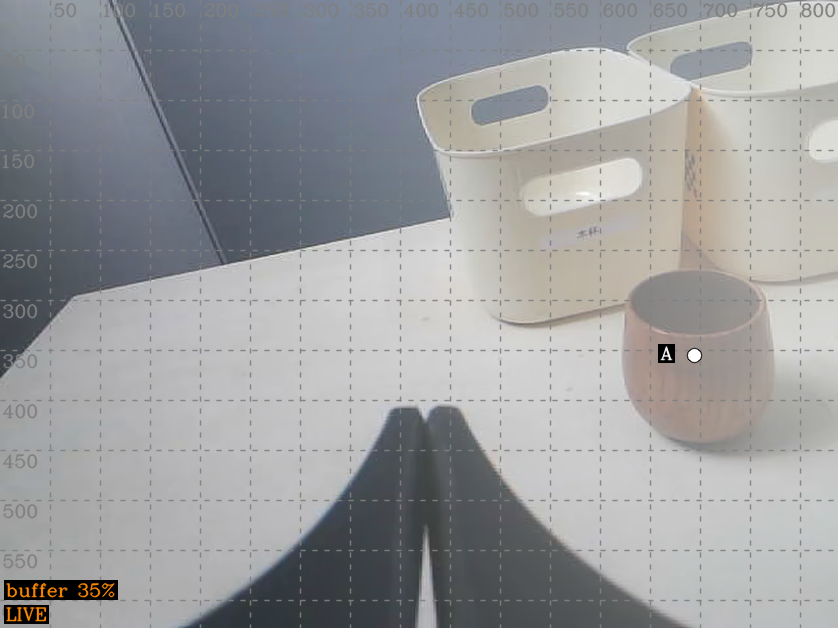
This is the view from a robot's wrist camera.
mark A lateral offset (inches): right 5
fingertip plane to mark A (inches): 8
